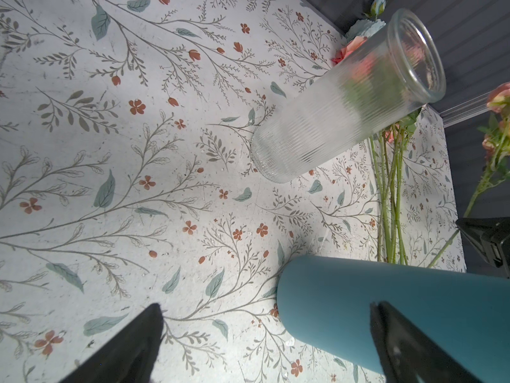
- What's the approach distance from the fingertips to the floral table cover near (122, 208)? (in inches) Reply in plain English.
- To be level with the floral table cover near (122, 208), the gripper must still advance 4.8 in.
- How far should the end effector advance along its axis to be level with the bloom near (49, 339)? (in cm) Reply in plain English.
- In the gripper's forward direction, the gap from the tips to the bloom near (49, 339) measures 4.3 cm.
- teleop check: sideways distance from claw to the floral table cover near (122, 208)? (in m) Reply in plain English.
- I need to move sideways to line up with the floral table cover near (122, 208), and the move is 0.141 m left.
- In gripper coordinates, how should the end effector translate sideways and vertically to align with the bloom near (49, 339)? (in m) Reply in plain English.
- The alignment correction needed for the bloom near (49, 339) in gripper coordinates is 0.171 m left and 0.085 m down.
